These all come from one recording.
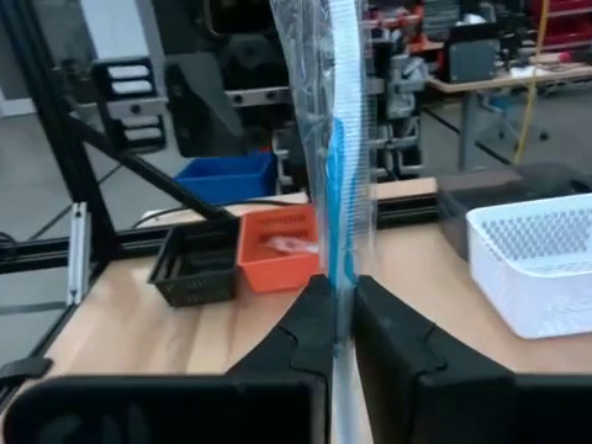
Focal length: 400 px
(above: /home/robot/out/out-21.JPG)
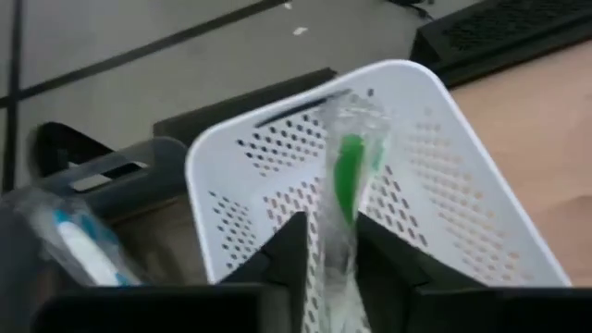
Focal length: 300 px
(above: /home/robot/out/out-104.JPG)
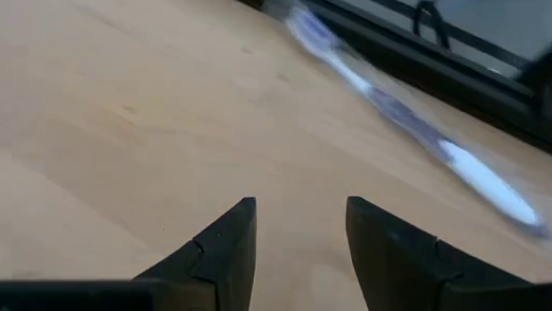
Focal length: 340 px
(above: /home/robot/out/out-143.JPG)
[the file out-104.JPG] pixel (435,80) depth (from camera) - 0.5 ft
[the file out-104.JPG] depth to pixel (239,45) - 4.6 ft
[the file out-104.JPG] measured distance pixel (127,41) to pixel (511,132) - 5.9 ft
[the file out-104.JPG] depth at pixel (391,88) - 0.6 ft
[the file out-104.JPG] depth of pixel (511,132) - 0.8 ft
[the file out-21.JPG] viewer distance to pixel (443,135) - 11.2 ft
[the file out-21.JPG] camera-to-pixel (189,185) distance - 7.4 ft
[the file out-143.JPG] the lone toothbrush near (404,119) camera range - 0.7 ft
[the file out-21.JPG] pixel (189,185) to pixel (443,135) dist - 7.5 ft
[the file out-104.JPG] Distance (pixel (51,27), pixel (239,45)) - 3.8 ft
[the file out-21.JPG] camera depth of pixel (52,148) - 1.9 ft
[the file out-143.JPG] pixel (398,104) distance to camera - 0.7 ft
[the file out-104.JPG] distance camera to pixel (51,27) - 5.5 ft
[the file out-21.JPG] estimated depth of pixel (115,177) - 11.7 ft
